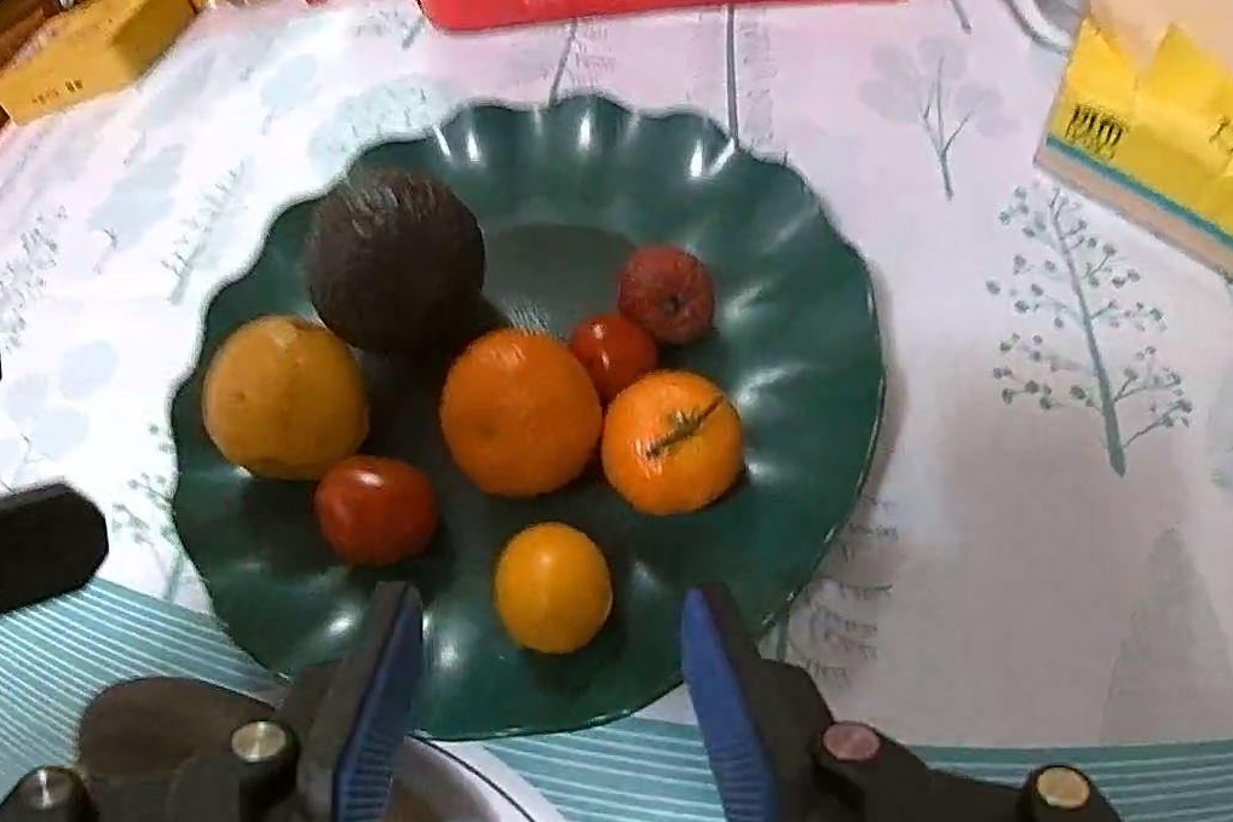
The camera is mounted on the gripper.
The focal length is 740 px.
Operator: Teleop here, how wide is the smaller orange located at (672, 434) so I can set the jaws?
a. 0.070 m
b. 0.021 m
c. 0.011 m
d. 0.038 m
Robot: d
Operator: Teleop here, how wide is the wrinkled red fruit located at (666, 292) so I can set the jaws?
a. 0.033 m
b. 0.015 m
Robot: a
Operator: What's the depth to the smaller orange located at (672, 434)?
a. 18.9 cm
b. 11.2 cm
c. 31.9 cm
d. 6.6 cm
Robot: a
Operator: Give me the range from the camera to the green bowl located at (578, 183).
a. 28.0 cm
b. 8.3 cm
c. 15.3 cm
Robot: a
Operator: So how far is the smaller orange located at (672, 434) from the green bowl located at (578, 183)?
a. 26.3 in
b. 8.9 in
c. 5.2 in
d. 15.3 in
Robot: c
